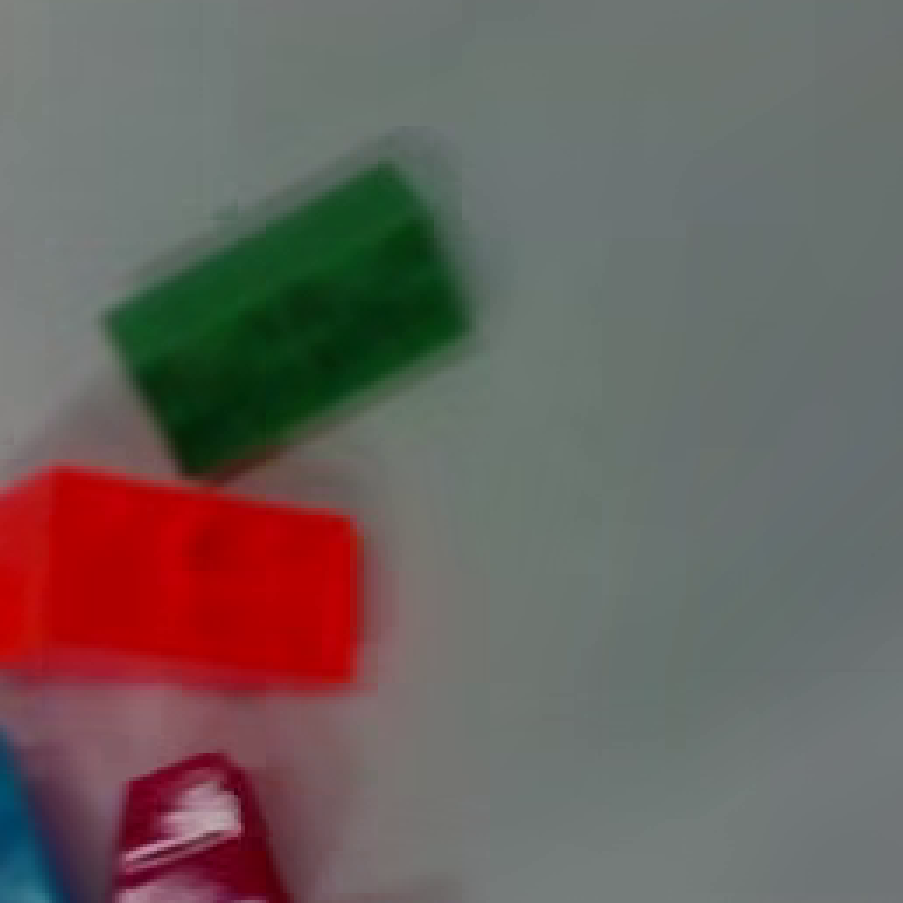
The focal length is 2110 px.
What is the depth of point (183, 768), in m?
0.193
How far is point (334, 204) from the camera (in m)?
0.201
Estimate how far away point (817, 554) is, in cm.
20.3
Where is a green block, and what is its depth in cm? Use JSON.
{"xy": [344, 295], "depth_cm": 20.0}
